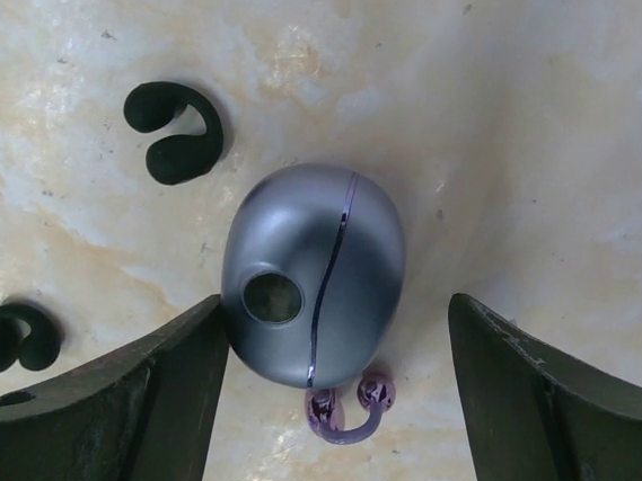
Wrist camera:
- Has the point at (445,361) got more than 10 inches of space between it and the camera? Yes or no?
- no
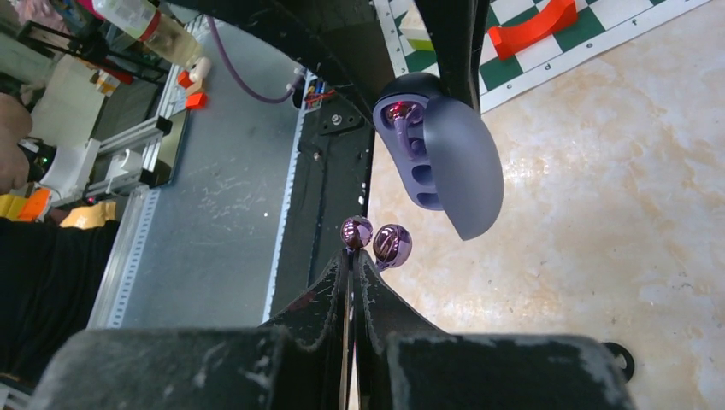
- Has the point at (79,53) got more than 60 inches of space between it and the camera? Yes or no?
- yes
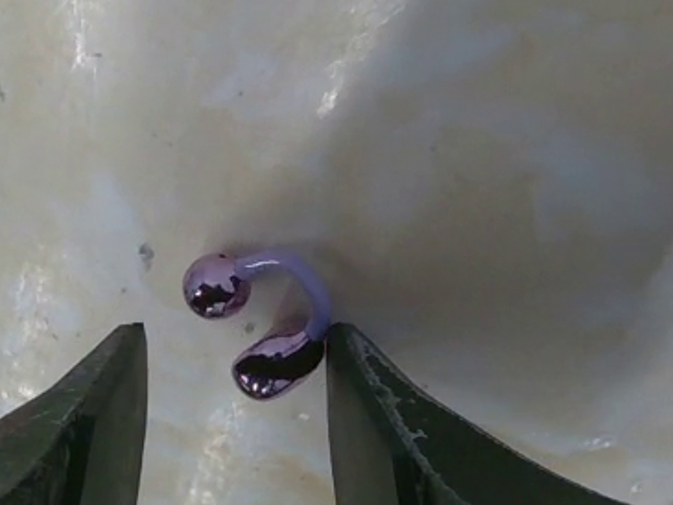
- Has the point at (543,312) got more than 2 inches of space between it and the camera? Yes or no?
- yes
